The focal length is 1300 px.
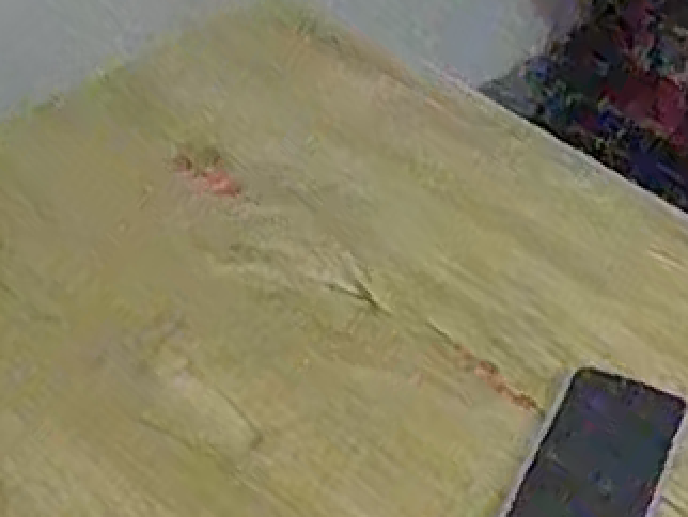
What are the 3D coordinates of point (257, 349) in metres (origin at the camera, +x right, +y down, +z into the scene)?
(-0.057, 0.061, 0.863)

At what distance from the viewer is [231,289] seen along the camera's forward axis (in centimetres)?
90.4

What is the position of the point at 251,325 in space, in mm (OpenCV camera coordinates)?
(-63, 46, 880)

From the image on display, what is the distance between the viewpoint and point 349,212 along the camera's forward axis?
1.008 metres

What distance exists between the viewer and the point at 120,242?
0.919 m

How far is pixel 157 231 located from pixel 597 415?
343 mm

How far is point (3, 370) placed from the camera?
2.782 ft

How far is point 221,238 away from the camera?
944 millimetres

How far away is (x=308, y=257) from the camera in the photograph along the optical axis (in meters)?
0.941

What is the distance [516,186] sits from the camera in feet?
3.564

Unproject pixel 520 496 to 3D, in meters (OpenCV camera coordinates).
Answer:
(0.103, 0.139, 0.748)

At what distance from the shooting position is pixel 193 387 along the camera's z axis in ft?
2.708

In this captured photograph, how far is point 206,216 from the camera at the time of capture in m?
0.966
